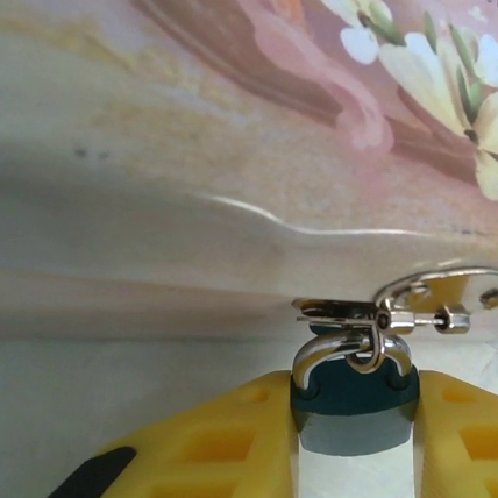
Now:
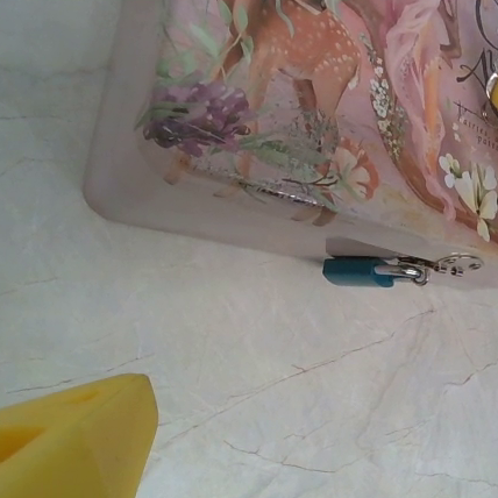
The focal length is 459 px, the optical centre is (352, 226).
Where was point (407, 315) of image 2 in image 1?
[481, 364]
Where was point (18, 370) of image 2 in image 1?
out of view
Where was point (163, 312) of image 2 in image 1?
out of view
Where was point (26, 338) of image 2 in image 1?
out of view
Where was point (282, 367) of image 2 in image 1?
out of view
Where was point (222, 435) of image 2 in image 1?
out of view
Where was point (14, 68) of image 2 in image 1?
out of view
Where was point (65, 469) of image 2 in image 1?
on the gripper
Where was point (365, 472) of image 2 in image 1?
out of view
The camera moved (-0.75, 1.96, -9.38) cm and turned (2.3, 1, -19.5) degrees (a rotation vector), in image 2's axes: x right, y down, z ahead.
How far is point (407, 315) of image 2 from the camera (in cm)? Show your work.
Same point in image 1: (481, 364)
Lens distortion: small
With the camera's turn undone = (481, 364) rotated by (-2.3, -1, 19.5) degrees = (417, 418)
Shift in y = 418 - 315 = 103 px
Pixels from centre = 418 - 226 = 192 px
Depth = (focal length * move down - pixels from centre * move ahead) / shift = (459 * 1.96 - 192 * (-9.38)) / 103 = (899.64 - (-1800.96)) / 103 = 2700.6 / 103 = 26.2 cm
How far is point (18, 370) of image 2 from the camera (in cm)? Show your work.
Same point in image 1: out of view, so can't triangulate
Depth by eye ~ 14.4 cm
